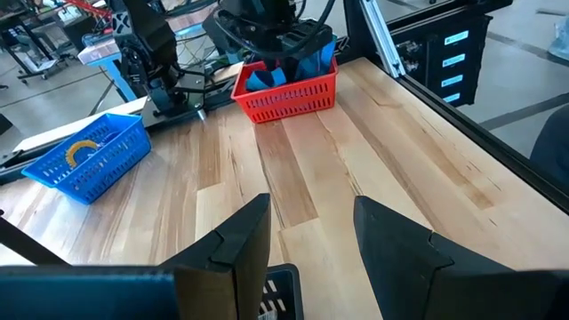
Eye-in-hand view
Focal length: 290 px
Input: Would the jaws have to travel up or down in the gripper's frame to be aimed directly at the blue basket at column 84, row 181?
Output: down
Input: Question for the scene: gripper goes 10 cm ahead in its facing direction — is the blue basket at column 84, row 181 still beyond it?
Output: yes
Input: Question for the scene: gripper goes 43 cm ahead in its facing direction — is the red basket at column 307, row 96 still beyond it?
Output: no
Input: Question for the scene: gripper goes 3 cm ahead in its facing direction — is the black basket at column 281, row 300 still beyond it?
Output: yes
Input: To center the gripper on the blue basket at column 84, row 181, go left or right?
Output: left
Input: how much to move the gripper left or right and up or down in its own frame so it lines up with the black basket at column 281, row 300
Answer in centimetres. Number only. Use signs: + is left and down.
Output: 1.4, 11.1
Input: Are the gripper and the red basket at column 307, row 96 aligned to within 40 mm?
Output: yes
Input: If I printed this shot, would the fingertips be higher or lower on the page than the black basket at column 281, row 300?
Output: higher
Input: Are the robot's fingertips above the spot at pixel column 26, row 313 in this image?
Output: yes
